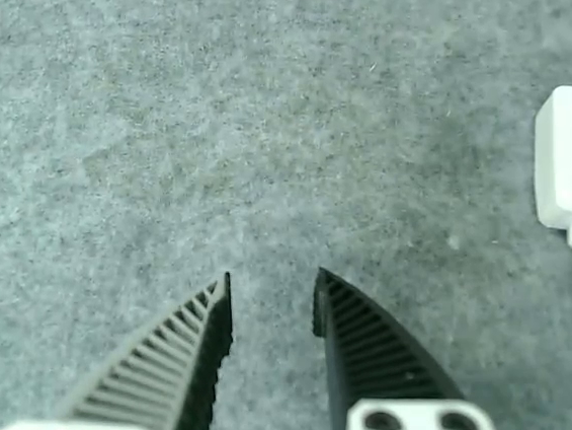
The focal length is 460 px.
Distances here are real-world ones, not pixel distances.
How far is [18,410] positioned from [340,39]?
0.189 meters

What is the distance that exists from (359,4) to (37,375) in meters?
0.194

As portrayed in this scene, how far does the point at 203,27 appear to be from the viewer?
196 millimetres

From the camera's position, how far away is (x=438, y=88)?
184mm

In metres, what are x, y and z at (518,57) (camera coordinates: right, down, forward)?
(0.092, -0.063, 0.185)

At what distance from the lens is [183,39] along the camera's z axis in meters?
0.195

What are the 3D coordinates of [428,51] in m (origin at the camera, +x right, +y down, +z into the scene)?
(0.058, -0.066, 0.188)

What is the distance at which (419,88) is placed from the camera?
0.606ft

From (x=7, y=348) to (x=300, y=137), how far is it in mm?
137

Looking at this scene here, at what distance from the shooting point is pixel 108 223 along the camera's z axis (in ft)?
0.591

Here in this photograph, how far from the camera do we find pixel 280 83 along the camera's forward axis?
18.8 centimetres

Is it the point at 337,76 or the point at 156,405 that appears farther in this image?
the point at 337,76

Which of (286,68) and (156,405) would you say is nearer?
(156,405)

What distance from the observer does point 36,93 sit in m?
0.195

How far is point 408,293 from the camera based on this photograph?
6.63 inches

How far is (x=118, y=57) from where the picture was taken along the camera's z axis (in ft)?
0.641

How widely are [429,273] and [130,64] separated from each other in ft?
0.488

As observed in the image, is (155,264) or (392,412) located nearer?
(392,412)

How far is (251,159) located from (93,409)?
118 millimetres

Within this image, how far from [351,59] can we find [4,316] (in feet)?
0.558

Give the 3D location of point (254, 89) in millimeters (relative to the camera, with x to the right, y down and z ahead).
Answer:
(-13, -52, 189)
